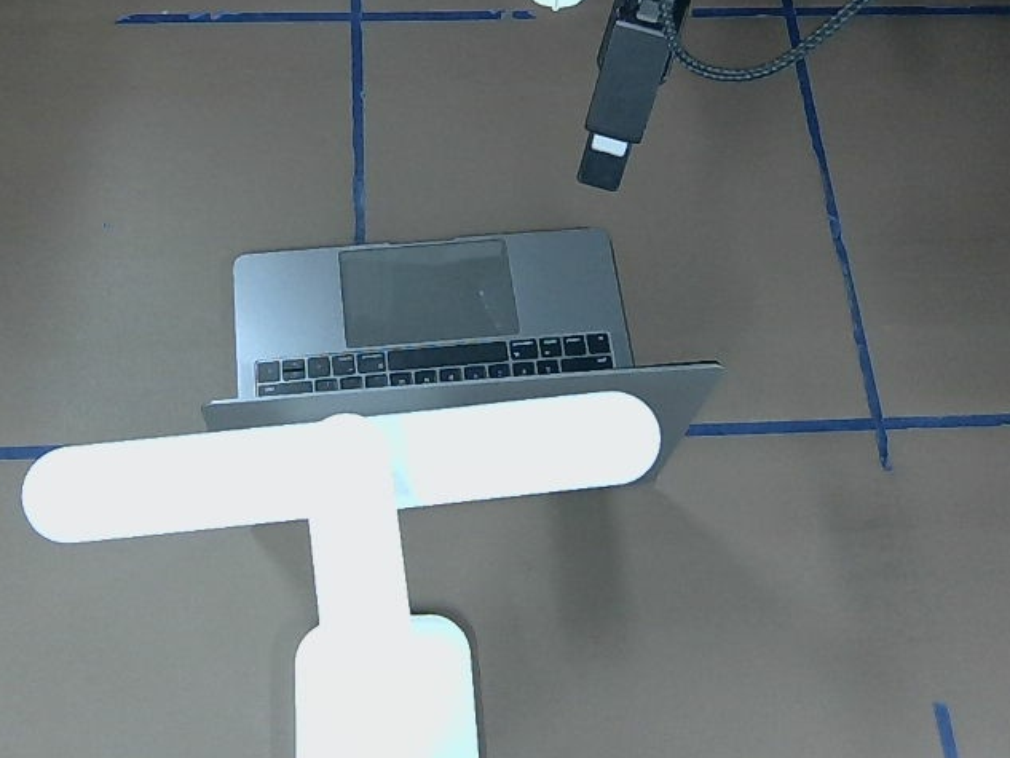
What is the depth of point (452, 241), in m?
0.902
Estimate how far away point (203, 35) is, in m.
0.980
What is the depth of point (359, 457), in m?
0.469
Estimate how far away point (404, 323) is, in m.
0.866
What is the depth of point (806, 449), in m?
0.847
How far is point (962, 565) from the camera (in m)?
0.815
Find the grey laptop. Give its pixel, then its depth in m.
(331, 332), 0.860 m
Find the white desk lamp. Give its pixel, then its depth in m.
(391, 702), 0.435 m
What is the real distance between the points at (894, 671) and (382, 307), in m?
0.458
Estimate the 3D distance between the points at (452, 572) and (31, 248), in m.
0.424
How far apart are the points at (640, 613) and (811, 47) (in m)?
0.547
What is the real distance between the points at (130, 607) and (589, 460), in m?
0.436
